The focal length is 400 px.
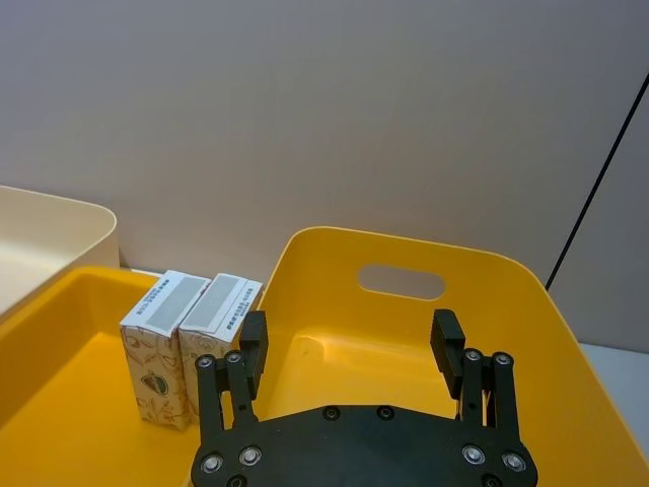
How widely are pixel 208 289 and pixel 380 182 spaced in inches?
7.30

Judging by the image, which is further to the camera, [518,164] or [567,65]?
[518,164]

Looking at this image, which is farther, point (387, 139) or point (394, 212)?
point (394, 212)

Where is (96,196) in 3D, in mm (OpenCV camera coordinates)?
(-247, -51, 425)

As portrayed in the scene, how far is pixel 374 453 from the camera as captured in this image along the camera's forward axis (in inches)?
4.28

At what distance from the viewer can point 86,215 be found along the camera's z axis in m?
0.41

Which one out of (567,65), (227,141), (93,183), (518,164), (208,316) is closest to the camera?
(208,316)

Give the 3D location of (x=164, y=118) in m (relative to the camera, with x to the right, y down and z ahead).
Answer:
(-0.151, -0.117, 0.370)

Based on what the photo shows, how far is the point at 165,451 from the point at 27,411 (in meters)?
0.11

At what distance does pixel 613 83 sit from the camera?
30.4 cm

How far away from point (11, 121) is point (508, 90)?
46.6 cm

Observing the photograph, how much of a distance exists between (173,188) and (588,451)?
1.299ft

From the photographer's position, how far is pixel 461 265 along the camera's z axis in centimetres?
34.6

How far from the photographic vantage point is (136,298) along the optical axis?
1.095 feet

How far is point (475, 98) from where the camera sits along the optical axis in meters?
0.32

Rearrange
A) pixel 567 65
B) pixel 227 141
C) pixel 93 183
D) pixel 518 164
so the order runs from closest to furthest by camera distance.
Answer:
pixel 567 65, pixel 518 164, pixel 227 141, pixel 93 183

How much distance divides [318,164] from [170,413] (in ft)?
0.78

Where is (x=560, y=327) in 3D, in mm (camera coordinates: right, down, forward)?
(161, 58, 272)

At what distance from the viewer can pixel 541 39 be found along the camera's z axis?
29.6 centimetres

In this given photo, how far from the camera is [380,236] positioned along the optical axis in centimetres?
34.3

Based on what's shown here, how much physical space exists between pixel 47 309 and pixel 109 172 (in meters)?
0.17

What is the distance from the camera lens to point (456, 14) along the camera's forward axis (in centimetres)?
29.6
